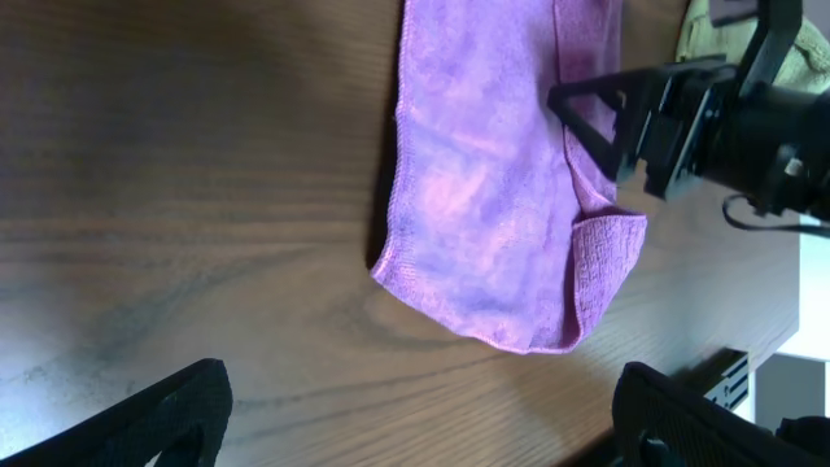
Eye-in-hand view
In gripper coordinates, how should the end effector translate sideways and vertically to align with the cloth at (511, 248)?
right: 2.5 inches, then down: 2.5 inches
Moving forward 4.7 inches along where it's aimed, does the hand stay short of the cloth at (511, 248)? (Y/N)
Y
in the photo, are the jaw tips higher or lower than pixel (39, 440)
higher
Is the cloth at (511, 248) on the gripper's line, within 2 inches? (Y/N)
N
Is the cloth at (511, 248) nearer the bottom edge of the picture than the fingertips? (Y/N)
N
